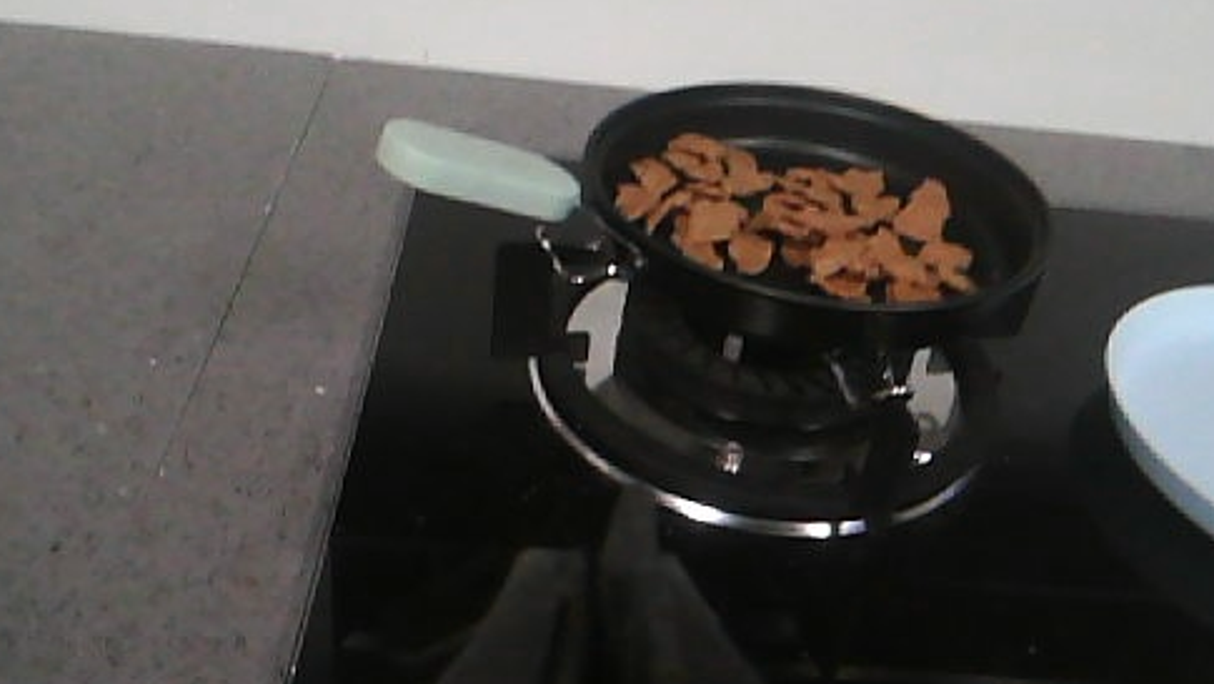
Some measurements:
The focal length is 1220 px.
> What translation vector, in millimeters, points from the camera to the burner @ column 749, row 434? Axes: x right, y up, z forward.
(48, -25, 420)
> What is the position of the pale green handle in millimeters, measured from the camera along the axes x right, y up, z forward?
(-48, 56, 351)
